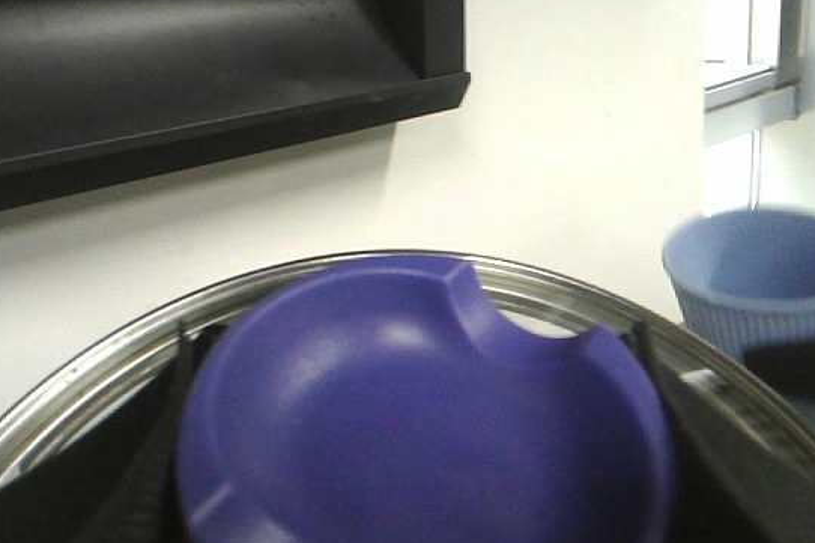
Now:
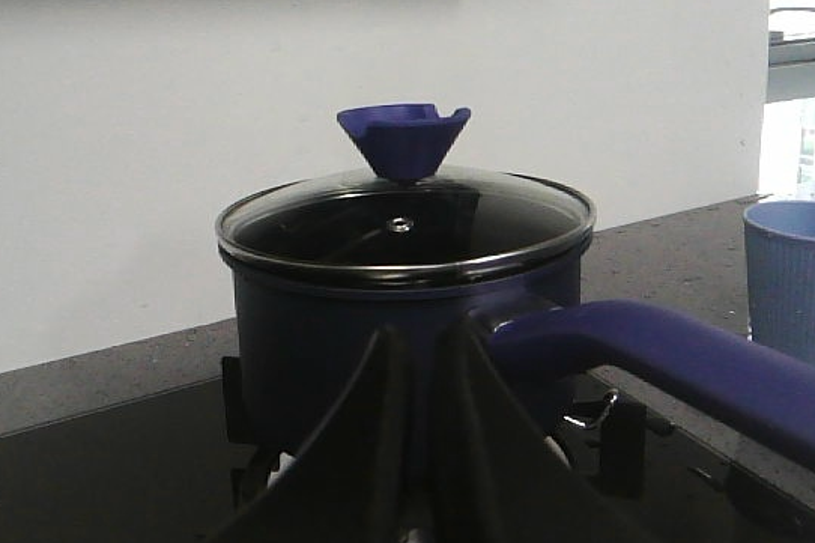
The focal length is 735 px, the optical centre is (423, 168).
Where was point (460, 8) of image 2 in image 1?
[381, 201]
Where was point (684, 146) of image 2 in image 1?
[630, 287]
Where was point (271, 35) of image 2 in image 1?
[140, 293]
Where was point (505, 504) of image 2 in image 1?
on the gripper
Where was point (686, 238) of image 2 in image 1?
hidden
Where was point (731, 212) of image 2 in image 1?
hidden
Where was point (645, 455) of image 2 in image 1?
out of view
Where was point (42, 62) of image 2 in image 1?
out of view
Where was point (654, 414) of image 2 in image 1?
out of view
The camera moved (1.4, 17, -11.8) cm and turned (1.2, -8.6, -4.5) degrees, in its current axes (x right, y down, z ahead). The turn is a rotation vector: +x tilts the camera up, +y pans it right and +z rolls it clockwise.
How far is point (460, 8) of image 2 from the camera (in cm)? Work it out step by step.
Match in image 1: (381, 201)
Lens distortion: small
Corrected for the turn = (381, 201) rotated by (-1.2, 8.6, 4.5) degrees = (488, 217)
Shift in y = 217 − 8 = 209 px
Pixels from centre = 217 − 168 = 49 px
Depth = (focal length × move down − pixels from centre × move ahead) / shift = (735 × 17 − 49 × (-11.8)) / 209 = (12495 − (-578.2)) / 209 = 13073.2 / 209 = 62.6 cm
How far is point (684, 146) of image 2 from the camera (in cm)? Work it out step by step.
Match in image 1: (630, 287)
Lens distortion: small
Corrected for the turn = (630, 287) rotated by (-1.2, 8.6, 4.5) degrees = (745, 331)
Shift in y = 331 − 146 = 185 px
Pixels from centre = 331 − 168 = 163 px
Depth = (focal length × move down − pixels from centre × move ahead) / shift = (735 × 17 − 163 × (-11.8)) / 185 = (12495 − (-1923.4)) / 185 = 14418.4 / 185 = 77.9 cm
